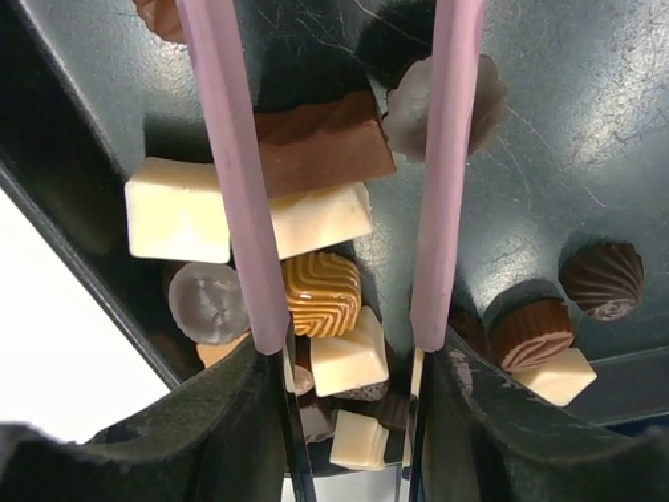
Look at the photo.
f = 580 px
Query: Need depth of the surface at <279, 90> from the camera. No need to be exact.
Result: The depth is 15 cm.
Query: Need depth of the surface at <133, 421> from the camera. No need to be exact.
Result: The depth is 8 cm.
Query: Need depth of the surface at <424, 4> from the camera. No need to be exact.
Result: The depth is 13 cm.
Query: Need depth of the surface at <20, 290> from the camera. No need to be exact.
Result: The depth is 20 cm.
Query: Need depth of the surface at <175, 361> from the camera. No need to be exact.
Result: The depth is 20 cm.
